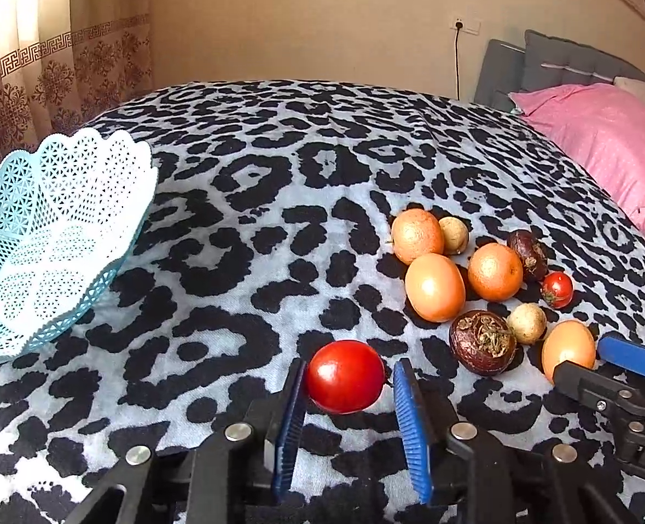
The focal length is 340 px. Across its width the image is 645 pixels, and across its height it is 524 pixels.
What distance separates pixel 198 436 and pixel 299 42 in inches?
65.50

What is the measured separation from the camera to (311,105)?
0.419m

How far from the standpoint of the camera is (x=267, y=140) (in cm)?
32.1

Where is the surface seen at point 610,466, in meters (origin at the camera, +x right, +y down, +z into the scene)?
(0.169, 0.119, 0.115)

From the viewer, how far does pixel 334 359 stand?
11.5 centimetres

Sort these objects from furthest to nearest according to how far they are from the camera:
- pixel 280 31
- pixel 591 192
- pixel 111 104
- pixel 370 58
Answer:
pixel 370 58 > pixel 280 31 > pixel 111 104 > pixel 591 192

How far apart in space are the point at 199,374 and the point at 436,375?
12.6cm

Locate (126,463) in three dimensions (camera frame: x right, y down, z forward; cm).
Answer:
(-4.7, 4.5, 5.9)

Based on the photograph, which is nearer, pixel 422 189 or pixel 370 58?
pixel 422 189

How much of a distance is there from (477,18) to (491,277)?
1835mm

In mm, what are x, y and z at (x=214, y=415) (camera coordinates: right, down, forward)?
(-53, 72, 143)

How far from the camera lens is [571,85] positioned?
1.227 metres

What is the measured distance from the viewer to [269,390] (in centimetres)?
15.7

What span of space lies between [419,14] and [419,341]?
5.689 feet

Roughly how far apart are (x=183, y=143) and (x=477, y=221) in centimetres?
30.1

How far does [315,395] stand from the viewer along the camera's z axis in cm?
11.4

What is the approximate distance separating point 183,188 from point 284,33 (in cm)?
146.2

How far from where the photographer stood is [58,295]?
176mm

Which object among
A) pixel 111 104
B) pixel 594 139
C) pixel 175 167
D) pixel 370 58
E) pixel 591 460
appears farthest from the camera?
pixel 370 58

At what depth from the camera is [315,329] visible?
0.611 feet

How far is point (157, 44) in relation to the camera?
123.0 cm

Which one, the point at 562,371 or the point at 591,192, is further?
the point at 591,192
